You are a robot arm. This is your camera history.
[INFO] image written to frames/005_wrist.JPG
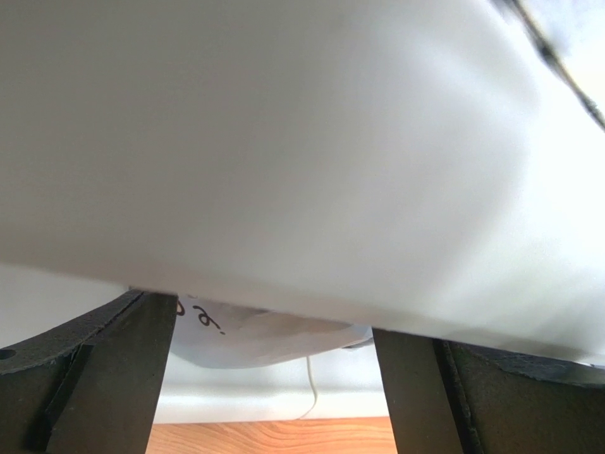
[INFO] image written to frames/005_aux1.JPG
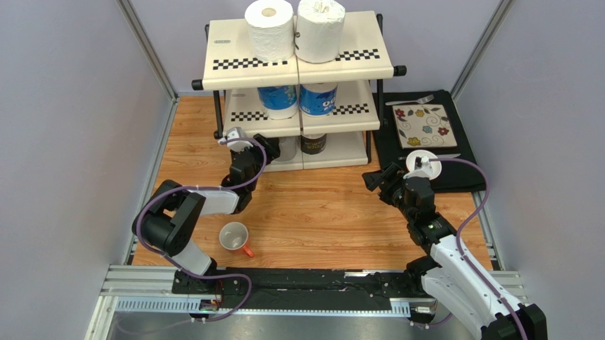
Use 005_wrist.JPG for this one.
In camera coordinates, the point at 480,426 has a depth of 0.074 meters.
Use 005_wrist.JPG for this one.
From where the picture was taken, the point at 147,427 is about 0.112 meters away.
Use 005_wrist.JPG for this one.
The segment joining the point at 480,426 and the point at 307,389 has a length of 0.206 meters.
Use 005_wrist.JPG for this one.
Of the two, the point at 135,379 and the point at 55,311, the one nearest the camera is the point at 135,379.
